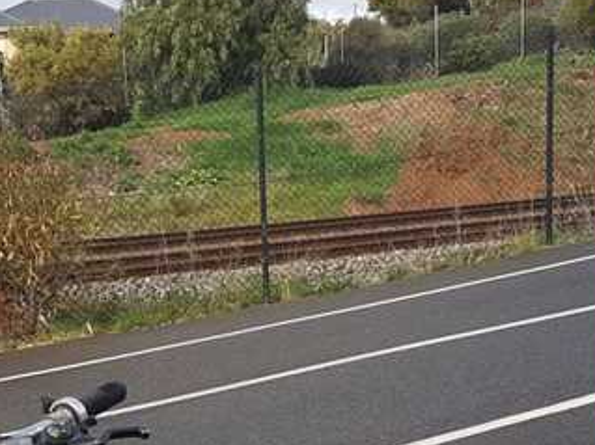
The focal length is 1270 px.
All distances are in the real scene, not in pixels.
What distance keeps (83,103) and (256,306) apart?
85.3ft

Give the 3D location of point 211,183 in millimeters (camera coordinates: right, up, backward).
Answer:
(-1659, 751, -24586)

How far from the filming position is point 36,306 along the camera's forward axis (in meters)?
11.3

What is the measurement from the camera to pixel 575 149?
25.7 metres

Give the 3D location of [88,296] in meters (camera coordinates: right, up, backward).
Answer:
(-2.01, -0.72, -12.16)

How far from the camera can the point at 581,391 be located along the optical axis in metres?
7.62

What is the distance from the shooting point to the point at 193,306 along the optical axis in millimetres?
12175

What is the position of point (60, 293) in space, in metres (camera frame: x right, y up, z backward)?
(-2.17, -0.65, -11.52)

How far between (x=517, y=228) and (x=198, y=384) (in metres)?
8.27

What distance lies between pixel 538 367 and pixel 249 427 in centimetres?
214

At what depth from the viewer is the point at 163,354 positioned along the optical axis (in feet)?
32.3

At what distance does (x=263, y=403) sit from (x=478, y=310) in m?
3.36

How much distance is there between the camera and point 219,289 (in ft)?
42.4

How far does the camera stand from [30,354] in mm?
10416

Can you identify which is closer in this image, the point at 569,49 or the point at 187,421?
the point at 187,421

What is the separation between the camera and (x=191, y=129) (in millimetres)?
29965

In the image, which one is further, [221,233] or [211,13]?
[211,13]

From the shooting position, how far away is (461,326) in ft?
33.0

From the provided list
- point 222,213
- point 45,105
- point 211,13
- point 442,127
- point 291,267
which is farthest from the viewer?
point 211,13

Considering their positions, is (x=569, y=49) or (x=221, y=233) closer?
(x=221, y=233)

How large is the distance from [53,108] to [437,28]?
1570cm

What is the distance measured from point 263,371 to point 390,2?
54.6 meters

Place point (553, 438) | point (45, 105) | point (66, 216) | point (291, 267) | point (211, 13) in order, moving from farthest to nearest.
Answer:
point (211, 13), point (45, 105), point (291, 267), point (66, 216), point (553, 438)
